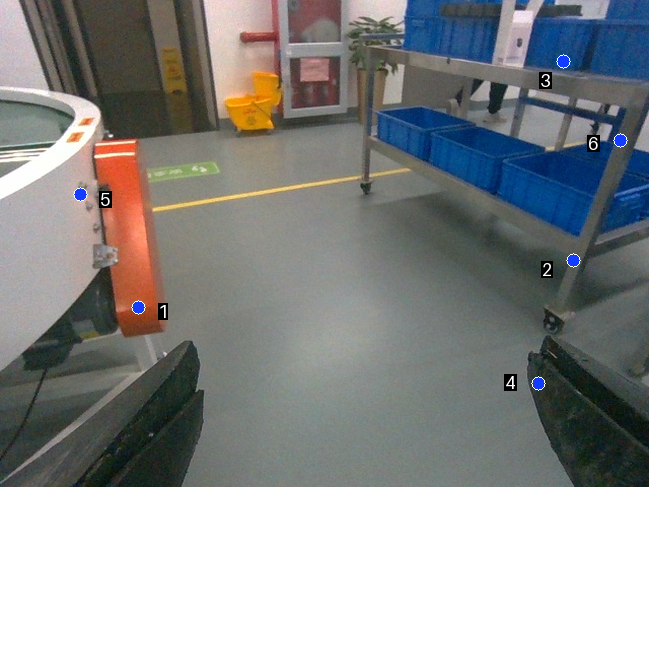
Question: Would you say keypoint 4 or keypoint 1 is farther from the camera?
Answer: Keypoint 1.

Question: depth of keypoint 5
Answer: 79.4 cm.

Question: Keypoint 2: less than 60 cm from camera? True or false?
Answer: False.

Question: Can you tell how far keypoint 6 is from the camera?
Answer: 118.7 cm.

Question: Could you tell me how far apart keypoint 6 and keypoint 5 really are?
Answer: 139.9 cm.

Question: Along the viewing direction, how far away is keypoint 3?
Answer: 156.2 cm.

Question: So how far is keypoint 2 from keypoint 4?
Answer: 153.6 cm.

